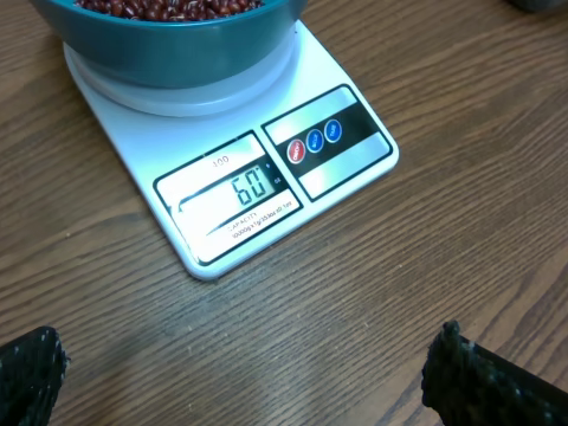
the bowl at (170, 55) distance along gripper axis (m): 0.107
lateral correction for the bowl at (170, 55): left
Euclidean distance to the white scale at (246, 149) from fingertips (m): 0.148
